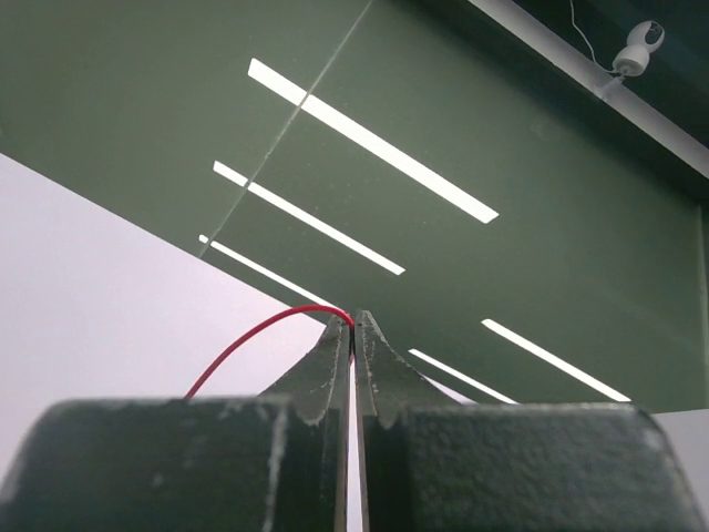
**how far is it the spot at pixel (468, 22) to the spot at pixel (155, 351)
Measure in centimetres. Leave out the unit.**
101.3

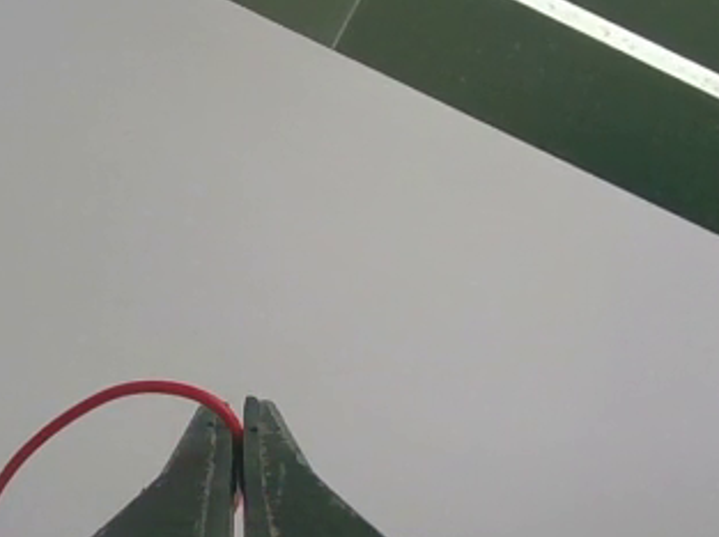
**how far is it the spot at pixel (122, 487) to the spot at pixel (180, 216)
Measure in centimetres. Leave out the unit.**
16.0

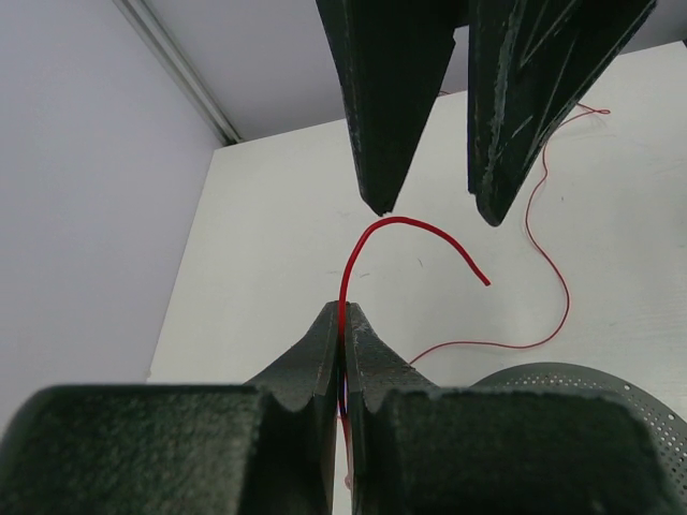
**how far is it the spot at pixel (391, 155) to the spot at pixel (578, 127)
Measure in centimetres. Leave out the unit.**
49.0

